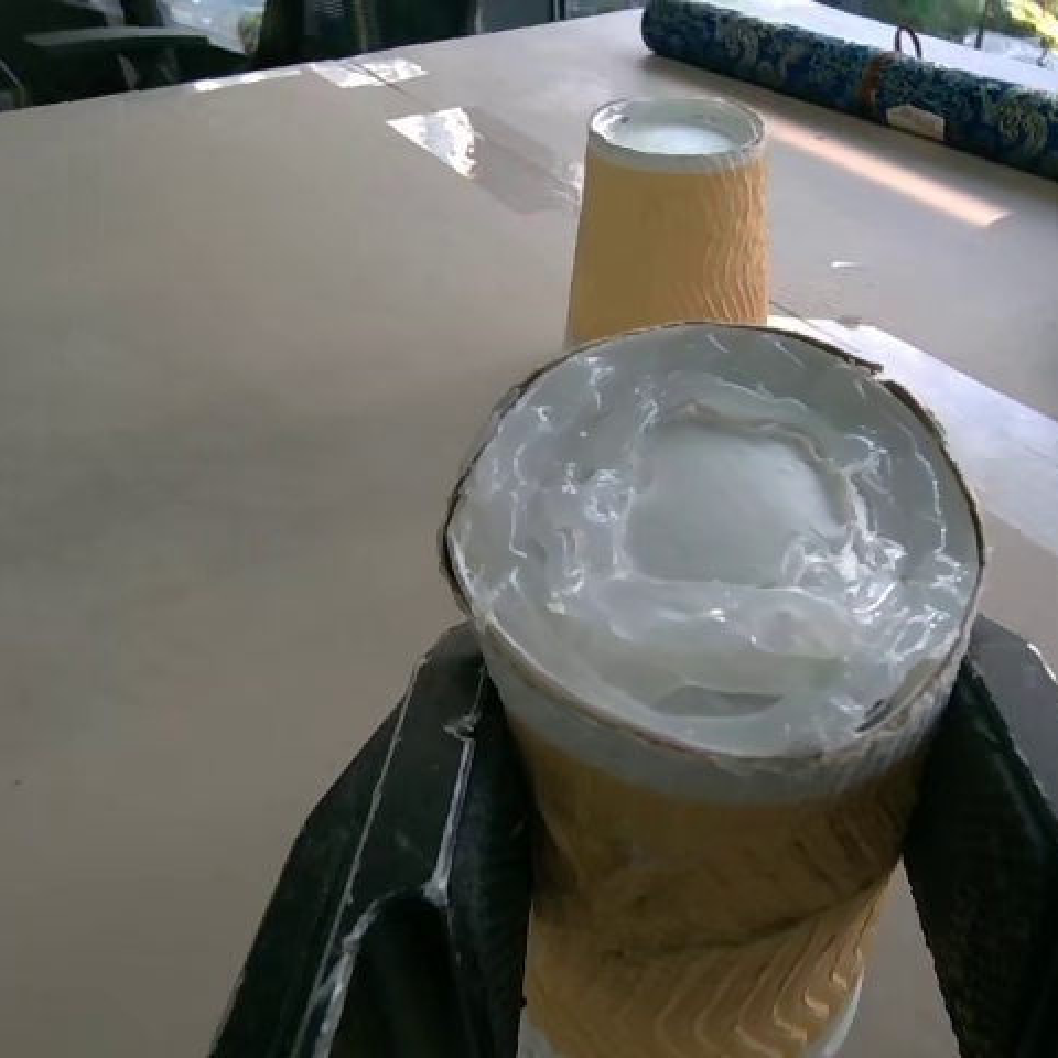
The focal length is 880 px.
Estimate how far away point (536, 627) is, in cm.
6.6
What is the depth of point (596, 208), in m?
0.243
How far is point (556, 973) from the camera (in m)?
0.083
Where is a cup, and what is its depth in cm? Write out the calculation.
Pixel: (673, 241)
Edge pixels: (580, 222), (765, 217)
Size in pixels = sqrt((765 - 580)^2 + (222 - 217)^2) = 185 px
True size: about 5.3 cm
Depth = focal length * true size / size in pixels = 880 * 5.3 / 185 = 25.2 cm
